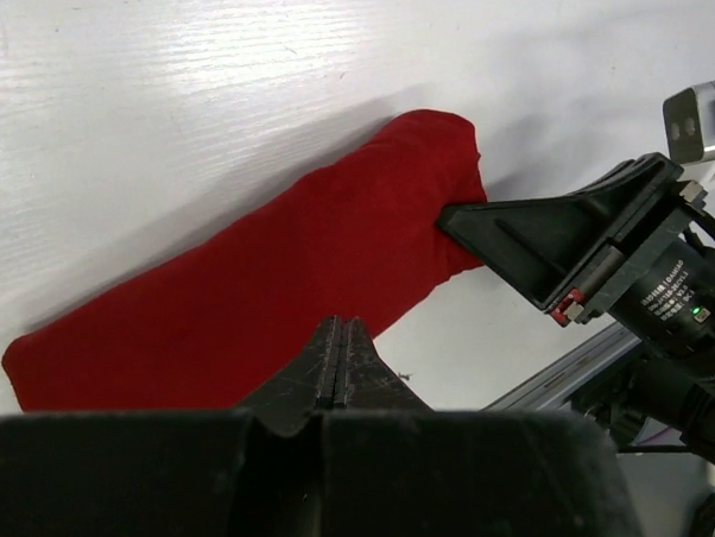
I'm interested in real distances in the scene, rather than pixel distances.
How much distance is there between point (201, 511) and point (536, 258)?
0.250 metres

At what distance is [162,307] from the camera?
0.195 metres

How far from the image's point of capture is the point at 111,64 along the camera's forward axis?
19.3 cm

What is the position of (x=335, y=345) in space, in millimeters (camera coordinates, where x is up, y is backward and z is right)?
(-19, -114, -5)

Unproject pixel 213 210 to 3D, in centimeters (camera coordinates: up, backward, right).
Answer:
(2.8, -23.0, -7.1)

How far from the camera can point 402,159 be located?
23.7 cm

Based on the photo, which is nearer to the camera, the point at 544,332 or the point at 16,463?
the point at 16,463

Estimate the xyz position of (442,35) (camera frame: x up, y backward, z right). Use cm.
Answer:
(13.8, -27.4, 5.0)

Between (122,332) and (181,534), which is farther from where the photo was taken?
(122,332)

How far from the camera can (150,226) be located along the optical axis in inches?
8.52

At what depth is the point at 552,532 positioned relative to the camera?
0.097 feet

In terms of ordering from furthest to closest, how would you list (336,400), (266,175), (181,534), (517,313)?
1. (517,313)
2. (266,175)
3. (336,400)
4. (181,534)

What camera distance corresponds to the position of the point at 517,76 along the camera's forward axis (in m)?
0.312

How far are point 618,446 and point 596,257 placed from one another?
1.284 ft

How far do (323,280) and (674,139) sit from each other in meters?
0.221

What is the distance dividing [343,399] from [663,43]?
1.497 ft

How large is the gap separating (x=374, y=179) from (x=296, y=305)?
7.3 cm

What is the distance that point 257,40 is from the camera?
221 mm

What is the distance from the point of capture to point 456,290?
33.1 centimetres

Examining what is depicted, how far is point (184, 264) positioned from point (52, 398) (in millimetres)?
74

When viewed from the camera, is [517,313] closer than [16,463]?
No

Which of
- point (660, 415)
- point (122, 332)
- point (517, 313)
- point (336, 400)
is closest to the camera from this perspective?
point (336, 400)

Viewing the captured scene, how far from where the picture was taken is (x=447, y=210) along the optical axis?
0.257 m
